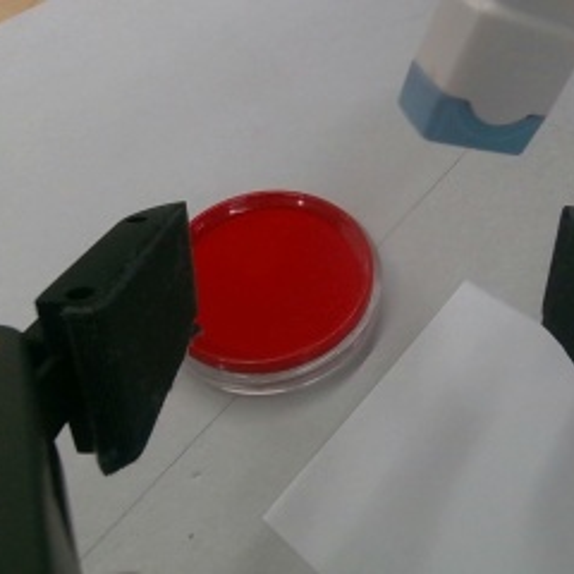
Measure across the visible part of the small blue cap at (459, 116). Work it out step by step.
True size ≈ 3.0 cm
Edges: (402, 93), (528, 145)
Size in pixels = √((528 − 402)² + (145 − 93)²) = 136 px
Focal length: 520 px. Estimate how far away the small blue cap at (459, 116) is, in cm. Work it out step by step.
Distance from the camera = focal length × true size / size in pixels = 520 × 3.0 / 136 = 11.5 cm
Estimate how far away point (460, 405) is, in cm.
16.3
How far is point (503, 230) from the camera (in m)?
0.204
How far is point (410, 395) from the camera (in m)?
0.166
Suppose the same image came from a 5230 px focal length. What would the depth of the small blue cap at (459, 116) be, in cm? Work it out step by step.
Distance from the camera = focal length × true size / size in pixels = 5230 × 3.0 / 136 = 115.4 cm
